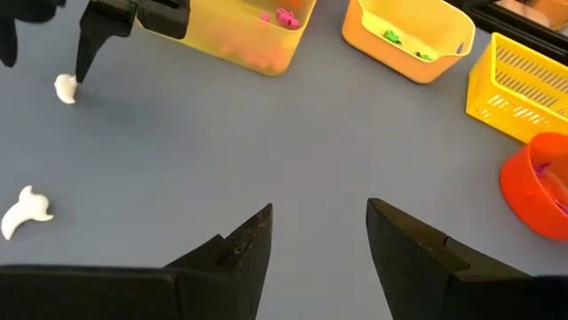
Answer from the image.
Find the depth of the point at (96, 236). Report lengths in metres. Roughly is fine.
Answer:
It's 0.20 metres away.
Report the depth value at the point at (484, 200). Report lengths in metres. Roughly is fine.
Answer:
Somewhere near 0.30 metres.
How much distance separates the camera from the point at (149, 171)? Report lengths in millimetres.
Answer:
Approximately 233 millimetres.
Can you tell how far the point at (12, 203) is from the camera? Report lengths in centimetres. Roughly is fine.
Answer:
Looks like 20 centimetres.
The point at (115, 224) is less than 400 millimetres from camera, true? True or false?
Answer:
true
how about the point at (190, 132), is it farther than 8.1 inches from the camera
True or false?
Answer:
true
